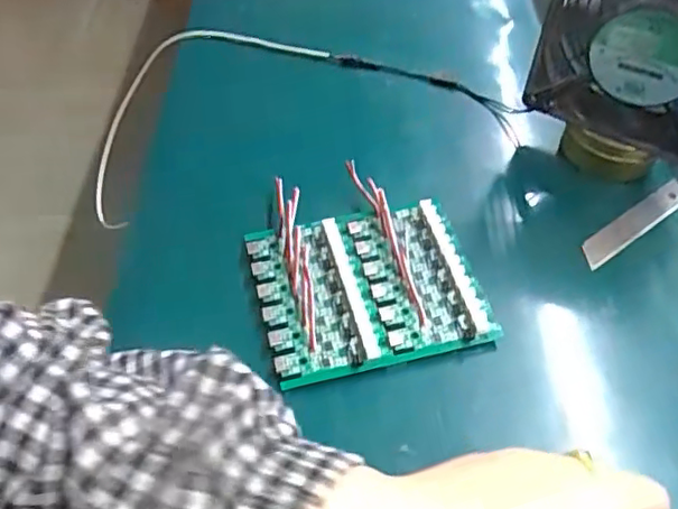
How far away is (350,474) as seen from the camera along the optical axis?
0.260m

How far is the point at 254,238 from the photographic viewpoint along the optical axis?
0.411m

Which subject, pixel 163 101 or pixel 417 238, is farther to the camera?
pixel 163 101

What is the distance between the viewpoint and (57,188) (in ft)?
5.770

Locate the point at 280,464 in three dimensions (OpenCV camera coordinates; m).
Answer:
(-0.022, 0.081, 0.256)

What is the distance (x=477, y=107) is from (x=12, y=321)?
357mm

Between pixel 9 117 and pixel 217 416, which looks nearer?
pixel 217 416

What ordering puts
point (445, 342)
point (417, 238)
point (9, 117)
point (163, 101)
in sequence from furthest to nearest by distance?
point (9, 117) > point (163, 101) > point (417, 238) > point (445, 342)

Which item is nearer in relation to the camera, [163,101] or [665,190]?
[665,190]

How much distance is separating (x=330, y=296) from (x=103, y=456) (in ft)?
0.540

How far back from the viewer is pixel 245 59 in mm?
524

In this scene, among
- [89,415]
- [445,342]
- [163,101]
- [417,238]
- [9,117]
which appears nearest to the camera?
[89,415]

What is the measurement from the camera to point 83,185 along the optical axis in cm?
175.9

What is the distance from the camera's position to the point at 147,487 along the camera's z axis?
0.843 feet

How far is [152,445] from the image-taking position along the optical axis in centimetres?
26.1

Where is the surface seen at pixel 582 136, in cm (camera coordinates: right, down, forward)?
(15.8, -7.7, 43.8)

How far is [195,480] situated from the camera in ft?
0.801

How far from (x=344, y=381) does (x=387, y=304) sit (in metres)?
0.053

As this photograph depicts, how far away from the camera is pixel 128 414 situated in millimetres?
269

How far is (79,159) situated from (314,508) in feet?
5.402

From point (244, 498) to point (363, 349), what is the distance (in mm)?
133

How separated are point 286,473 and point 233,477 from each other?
20mm

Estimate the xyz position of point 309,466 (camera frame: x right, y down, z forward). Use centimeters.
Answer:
(-1.1, 8.1, 25.7)
